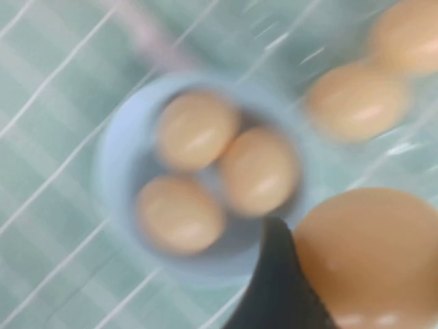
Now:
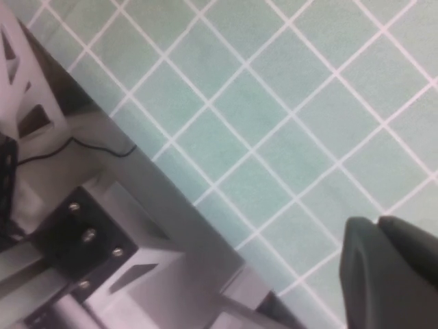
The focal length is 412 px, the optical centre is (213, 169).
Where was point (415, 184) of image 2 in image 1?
out of view
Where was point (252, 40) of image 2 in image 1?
out of view
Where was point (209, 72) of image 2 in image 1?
out of view
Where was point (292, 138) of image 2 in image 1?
out of view
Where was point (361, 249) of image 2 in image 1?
on the gripper
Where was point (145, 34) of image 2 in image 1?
out of view
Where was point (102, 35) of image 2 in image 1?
out of view
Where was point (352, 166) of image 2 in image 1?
out of view
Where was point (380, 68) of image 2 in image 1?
out of view
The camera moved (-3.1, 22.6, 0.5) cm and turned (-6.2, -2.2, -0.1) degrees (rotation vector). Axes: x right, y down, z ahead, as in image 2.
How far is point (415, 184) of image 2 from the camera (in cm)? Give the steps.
Same point in image 1: out of view, so can't triangulate
Estimated depth: about 28.3 cm
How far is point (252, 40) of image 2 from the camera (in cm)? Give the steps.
Same point in image 1: out of view, so can't triangulate
Estimated depth: about 29.1 cm
